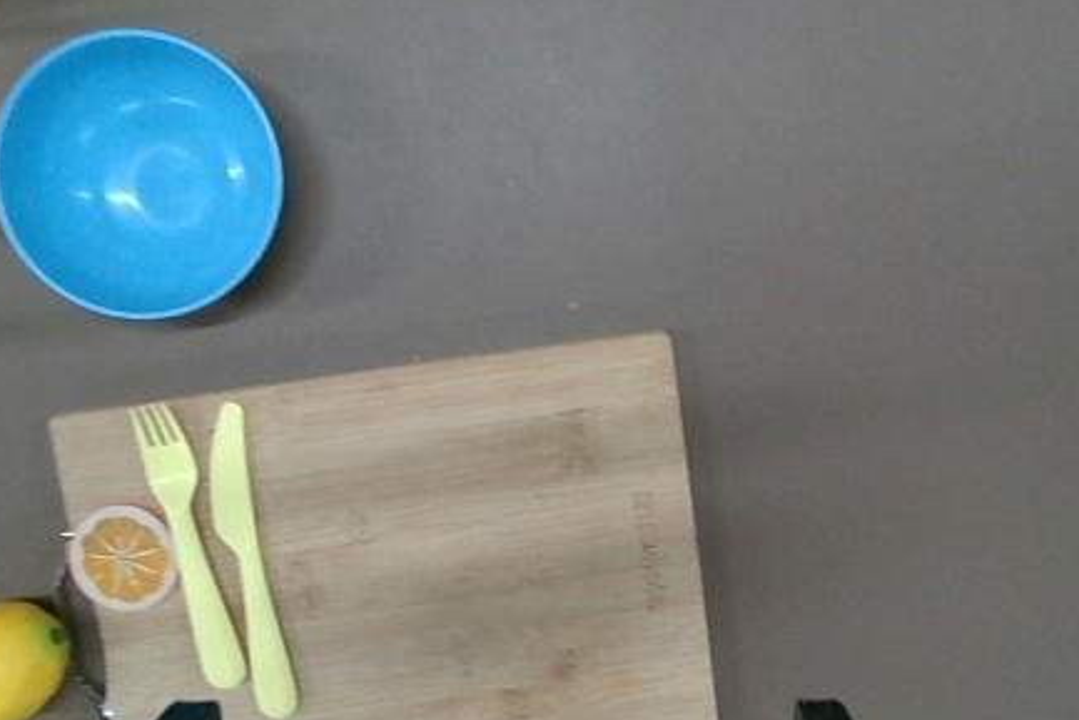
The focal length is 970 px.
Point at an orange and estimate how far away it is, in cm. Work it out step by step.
Location: (123, 556)
Opposite edges: (68, 558), (173, 558)
Size in pixels = 173 - 68 = 105 px
True size ≈ 5.5 cm
Distance from the camera = focal length · true size / size in pixels = 970 · 5.5 / 105 = 50.8 cm
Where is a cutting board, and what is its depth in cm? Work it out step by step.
Location: (477, 521)
Opposite edges: (99, 623), (694, 542)
Size in pixels = √((694 - 99)² + (623 - 542)²) = 600 px
True size ≈ 32.2 cm
Distance from the camera = focal length · true size / size in pixels = 970 · 32.2 / 600 = 52.1 cm
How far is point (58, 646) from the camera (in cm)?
49.7
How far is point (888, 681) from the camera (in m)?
0.554
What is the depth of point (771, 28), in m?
0.509
